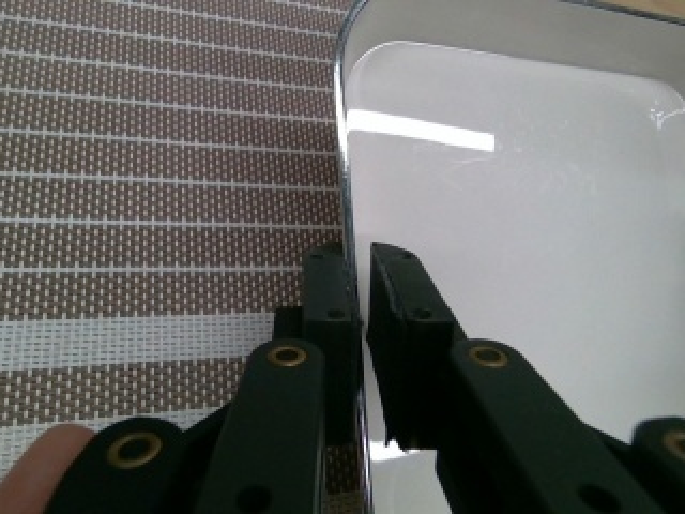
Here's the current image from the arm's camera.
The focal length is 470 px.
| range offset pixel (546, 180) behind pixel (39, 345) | 59 millimetres |
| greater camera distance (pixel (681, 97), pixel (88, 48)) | pixel (681, 97) |
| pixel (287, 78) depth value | 154 millimetres |
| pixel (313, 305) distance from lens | 80 millimetres |
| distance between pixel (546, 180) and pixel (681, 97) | 63 millimetres |
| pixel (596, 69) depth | 174 millimetres |
